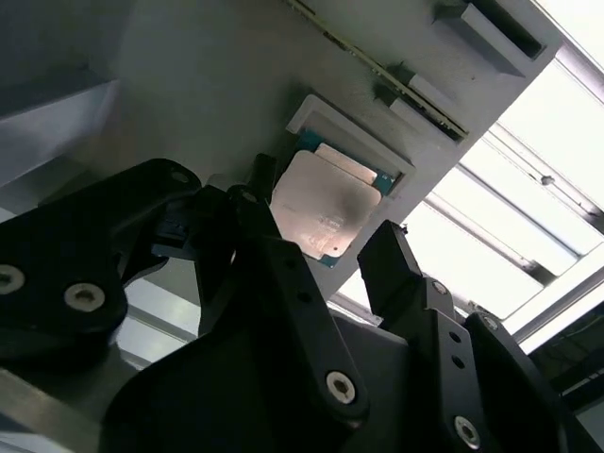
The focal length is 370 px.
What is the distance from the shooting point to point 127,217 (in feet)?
0.275

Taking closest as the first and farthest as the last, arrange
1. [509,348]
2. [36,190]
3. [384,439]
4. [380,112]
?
[384,439]
[509,348]
[380,112]
[36,190]

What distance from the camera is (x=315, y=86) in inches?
6.11

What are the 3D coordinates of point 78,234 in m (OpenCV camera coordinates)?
(-0.043, 0.002, 0.072)

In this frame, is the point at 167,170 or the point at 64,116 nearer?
the point at 167,170

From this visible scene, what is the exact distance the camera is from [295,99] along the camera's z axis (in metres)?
0.158

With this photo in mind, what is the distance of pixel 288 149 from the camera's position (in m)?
0.167

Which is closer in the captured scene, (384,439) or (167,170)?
(384,439)

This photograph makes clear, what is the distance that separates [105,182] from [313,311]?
59 millimetres

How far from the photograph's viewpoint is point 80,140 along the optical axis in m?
0.157

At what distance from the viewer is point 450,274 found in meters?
0.209

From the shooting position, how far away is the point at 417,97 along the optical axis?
0.131 metres

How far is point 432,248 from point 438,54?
0.098 m

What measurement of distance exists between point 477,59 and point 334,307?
0.145 m

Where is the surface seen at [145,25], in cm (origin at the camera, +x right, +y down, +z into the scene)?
(-6.1, -7.8, 14.5)

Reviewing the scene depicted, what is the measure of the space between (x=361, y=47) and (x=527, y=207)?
0.386 feet

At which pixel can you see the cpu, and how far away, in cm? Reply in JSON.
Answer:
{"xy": [329, 200], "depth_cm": 16.0}

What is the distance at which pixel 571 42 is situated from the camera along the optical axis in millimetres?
153
